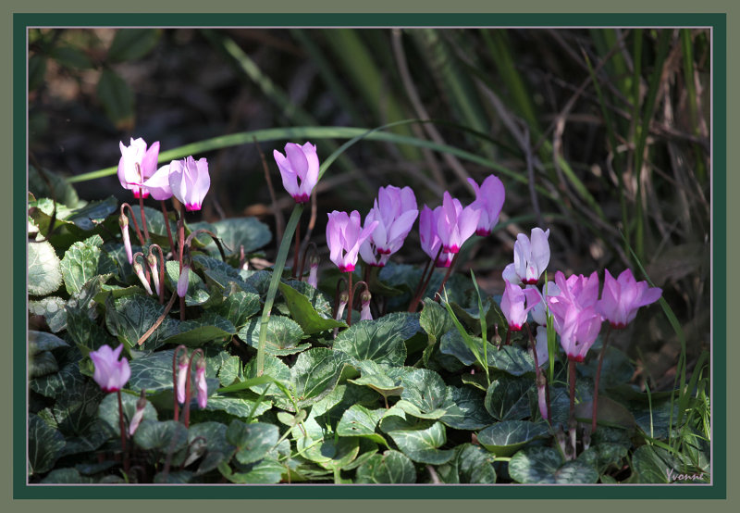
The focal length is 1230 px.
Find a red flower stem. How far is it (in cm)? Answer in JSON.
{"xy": [180, 253], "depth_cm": 63.4}
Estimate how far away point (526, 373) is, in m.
0.649
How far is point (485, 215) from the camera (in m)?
0.666
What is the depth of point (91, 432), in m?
0.609
